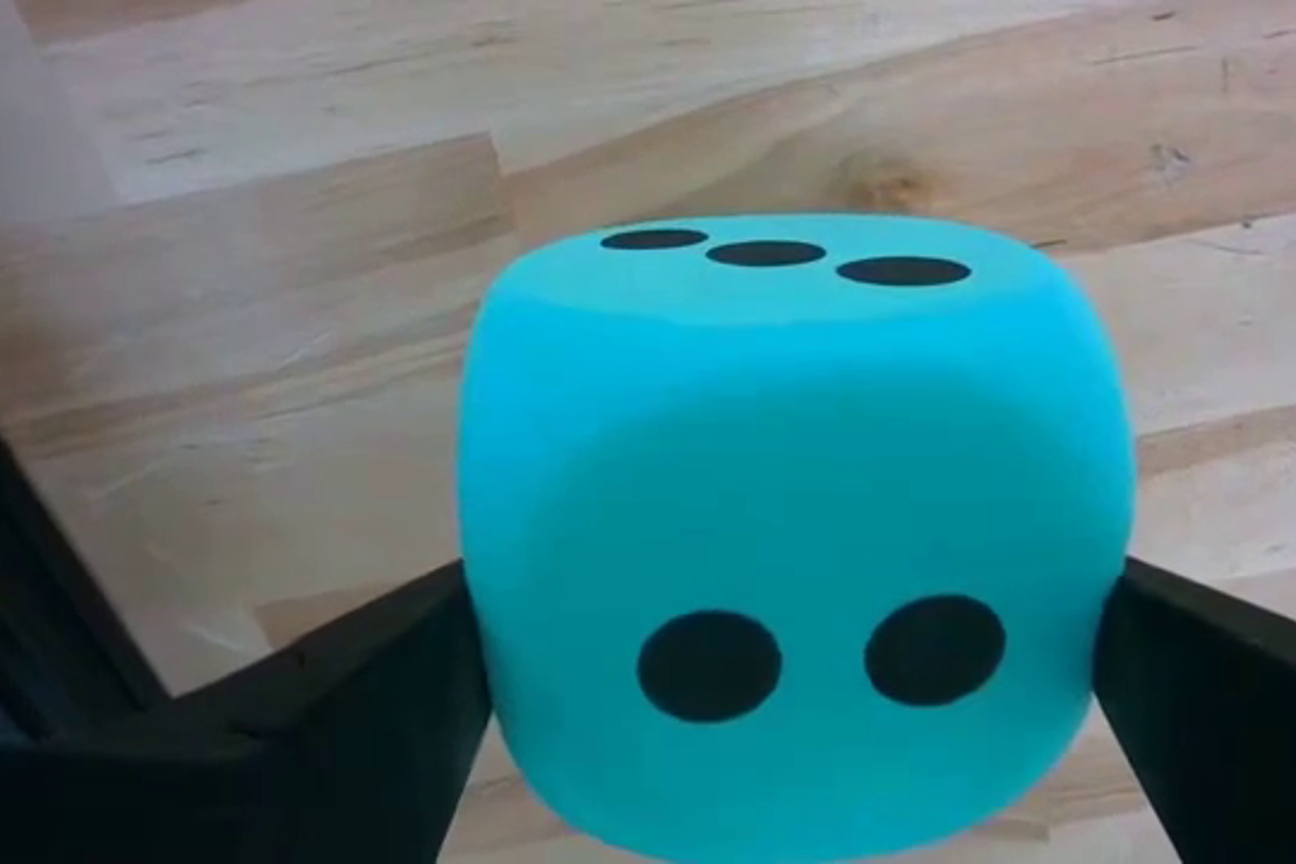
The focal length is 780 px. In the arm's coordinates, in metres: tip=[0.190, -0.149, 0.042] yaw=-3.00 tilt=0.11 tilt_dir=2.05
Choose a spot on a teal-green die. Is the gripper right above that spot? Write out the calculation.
Teal-green die: pixel (790, 514)
Going straight down, the gripper lands at: (796, 573)
Gap right in the image ≈ -0.004 m
Gap up in the image ≈ 0.023 m
Image right, in the arm's axes = (cos(yaw), sin(yaw)) = (cos(-3.00), sin(-3.00)) = (-0.990, -0.141)
Image up, in the arm's axes = (-sin(yaw), cos(yaw)) = (0.141, -0.990)
Move = gap right * image right + gap up * image up = -0.004 * (-0.990, -0.141) + 0.023 * (0.141, -0.990) = (0.007, -0.022) m
Target = tip + move = (0.190, -0.149) + (0.007, -0.022) = (0.197, -0.171) m
Distance to move = sqrt(0.007^2 + (-0.022)^2) = 0.023 m
Lined up (within 0.02 m)? 0.023 >= 0.02, so no
